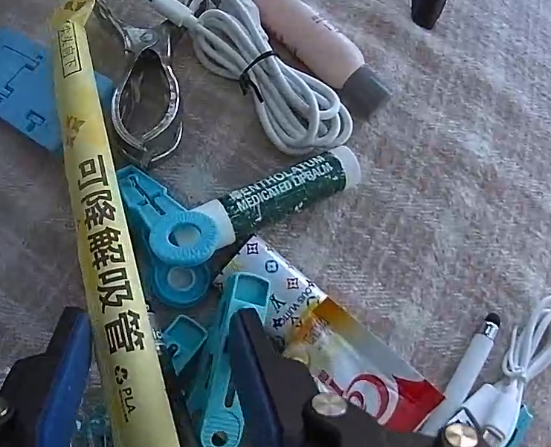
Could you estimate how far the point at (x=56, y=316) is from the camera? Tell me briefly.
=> Estimated at 147 mm.
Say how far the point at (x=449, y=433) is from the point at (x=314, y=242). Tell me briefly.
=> Around 98 mm.
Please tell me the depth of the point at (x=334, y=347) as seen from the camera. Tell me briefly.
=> Close to 144 mm.
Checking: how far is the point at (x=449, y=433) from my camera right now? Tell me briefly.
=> About 78 mm from the camera.
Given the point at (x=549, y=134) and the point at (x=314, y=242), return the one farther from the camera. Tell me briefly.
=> It's the point at (x=549, y=134).
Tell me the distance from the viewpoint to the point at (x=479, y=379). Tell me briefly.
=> Somewhere near 161 mm.
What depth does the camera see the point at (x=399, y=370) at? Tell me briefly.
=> I'd say 146 mm.
